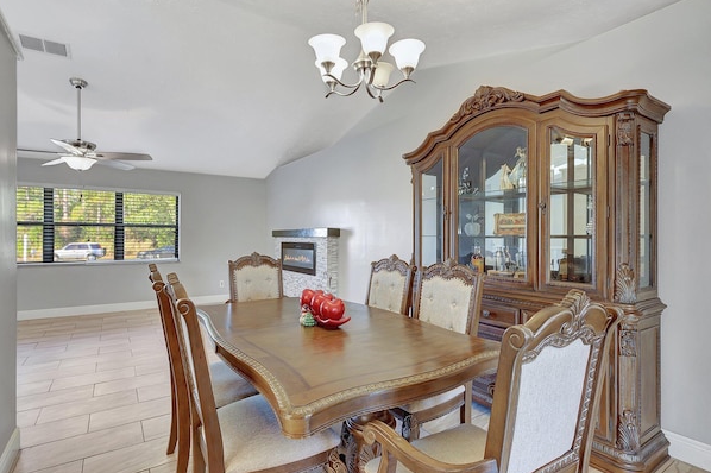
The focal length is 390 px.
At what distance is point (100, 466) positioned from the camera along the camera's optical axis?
215 cm

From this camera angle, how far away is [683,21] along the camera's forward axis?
7.46 ft

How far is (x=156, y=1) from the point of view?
9.56 feet

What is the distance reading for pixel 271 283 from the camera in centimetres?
338

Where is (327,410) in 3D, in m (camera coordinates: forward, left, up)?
(1.18, 0.09, -0.53)

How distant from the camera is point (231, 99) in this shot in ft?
15.0

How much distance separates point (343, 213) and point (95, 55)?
3.15m

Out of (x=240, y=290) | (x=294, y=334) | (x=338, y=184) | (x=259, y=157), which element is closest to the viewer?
(x=294, y=334)

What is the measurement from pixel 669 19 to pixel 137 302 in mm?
7325

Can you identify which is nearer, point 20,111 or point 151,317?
point 20,111

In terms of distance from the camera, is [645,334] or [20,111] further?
[20,111]

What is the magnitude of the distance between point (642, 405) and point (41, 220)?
293 inches

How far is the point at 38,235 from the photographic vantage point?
583 cm

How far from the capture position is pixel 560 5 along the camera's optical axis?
7.60ft

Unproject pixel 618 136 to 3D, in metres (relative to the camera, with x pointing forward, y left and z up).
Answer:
(2.14, -1.43, 0.54)

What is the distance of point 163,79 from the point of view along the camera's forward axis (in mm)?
3993

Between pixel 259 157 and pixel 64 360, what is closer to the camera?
pixel 64 360

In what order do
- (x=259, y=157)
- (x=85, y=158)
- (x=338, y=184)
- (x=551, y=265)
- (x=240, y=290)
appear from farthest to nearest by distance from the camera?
(x=259, y=157), (x=338, y=184), (x=85, y=158), (x=240, y=290), (x=551, y=265)

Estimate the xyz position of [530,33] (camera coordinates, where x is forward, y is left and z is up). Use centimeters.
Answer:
(274, -122, 141)

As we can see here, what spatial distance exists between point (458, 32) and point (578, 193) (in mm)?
1419

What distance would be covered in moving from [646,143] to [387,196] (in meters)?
2.61

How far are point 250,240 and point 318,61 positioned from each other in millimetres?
5840

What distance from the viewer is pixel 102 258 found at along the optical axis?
249 inches
